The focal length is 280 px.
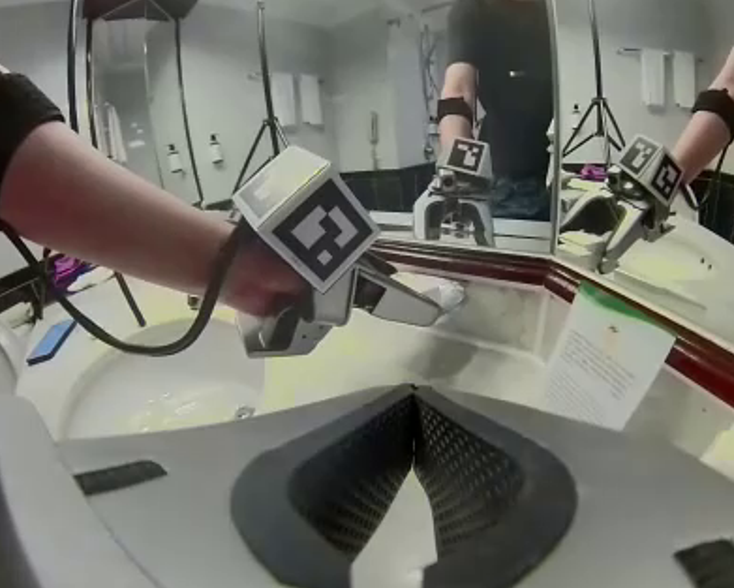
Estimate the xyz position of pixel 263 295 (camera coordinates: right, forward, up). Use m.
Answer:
(-0.083, 0.227, -0.003)

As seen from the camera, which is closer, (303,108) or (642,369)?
(642,369)

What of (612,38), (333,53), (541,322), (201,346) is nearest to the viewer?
(541,322)

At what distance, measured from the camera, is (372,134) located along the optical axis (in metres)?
1.898

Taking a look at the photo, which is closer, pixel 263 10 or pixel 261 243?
pixel 261 243

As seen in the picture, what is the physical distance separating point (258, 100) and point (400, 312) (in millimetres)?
1894

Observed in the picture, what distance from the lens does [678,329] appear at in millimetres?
122

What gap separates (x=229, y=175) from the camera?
1560mm

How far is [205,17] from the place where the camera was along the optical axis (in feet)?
3.576

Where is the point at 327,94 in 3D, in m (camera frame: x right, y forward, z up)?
(-0.364, 1.868, 1.516)

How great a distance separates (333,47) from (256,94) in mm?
777

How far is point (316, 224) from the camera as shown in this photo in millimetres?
180

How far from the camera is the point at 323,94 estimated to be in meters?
1.840

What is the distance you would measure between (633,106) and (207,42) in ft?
8.699

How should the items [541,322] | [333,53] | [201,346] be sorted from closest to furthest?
[541,322] → [201,346] → [333,53]

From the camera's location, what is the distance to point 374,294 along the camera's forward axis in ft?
0.799

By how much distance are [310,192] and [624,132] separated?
6.898 ft

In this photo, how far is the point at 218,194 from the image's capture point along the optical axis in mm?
1548

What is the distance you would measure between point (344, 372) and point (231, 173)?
1.640 metres

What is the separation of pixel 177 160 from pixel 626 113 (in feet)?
8.962

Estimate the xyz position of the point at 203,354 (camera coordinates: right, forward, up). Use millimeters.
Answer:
(-303, 510, -117)

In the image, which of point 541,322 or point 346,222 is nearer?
point 346,222

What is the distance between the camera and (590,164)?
4.238 feet
